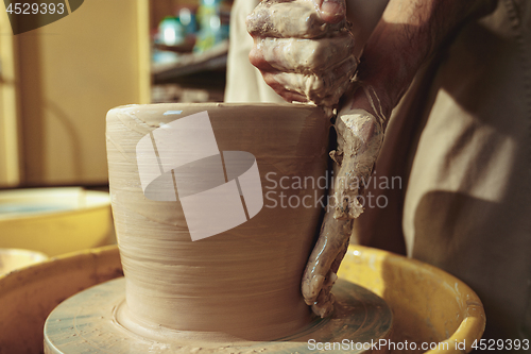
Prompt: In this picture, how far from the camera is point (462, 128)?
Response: around 61.9 centimetres

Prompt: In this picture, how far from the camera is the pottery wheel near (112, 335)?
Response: around 44.9 centimetres

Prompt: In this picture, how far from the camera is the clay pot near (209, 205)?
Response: around 42.1 centimetres

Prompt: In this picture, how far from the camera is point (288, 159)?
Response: around 43.8 centimetres

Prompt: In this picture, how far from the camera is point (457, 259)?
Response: around 62.0 centimetres

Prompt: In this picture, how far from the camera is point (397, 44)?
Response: around 48.6 centimetres

